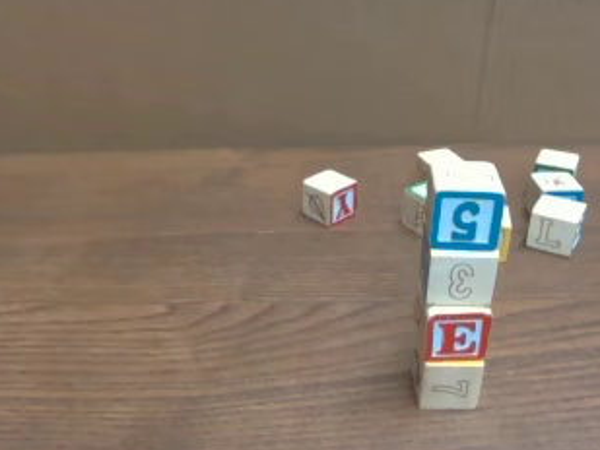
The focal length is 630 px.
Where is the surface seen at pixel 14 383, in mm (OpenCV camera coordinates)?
(-157, 87, 340)

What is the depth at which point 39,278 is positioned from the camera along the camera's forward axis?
429mm

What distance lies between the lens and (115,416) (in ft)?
1.048

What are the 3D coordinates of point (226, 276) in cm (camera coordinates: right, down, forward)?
(-5.0, 3.5, 42.8)

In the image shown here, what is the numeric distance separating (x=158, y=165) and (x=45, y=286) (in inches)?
7.74

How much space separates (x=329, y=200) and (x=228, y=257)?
8.6 cm

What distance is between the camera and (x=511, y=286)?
0.415m

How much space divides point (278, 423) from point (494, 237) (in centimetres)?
13.8

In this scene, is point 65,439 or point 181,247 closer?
point 65,439

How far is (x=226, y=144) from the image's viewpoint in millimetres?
639

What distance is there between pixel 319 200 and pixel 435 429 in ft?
0.701

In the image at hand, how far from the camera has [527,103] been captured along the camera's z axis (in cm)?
60.8

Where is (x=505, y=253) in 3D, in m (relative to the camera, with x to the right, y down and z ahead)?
(0.142, 0.020, 0.441)

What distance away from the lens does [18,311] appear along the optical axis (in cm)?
39.6

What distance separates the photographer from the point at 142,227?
48.6cm

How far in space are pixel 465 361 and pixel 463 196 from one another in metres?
0.088

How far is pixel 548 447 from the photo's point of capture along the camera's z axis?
30.0cm

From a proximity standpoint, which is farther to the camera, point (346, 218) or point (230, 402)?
point (346, 218)

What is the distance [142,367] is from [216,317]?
0.192 feet

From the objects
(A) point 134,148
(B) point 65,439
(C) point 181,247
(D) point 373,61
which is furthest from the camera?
(A) point 134,148

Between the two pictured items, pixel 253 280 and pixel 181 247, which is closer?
pixel 253 280

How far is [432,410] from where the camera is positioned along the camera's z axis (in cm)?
32.1

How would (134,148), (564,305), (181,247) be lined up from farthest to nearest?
(134,148) → (181,247) → (564,305)
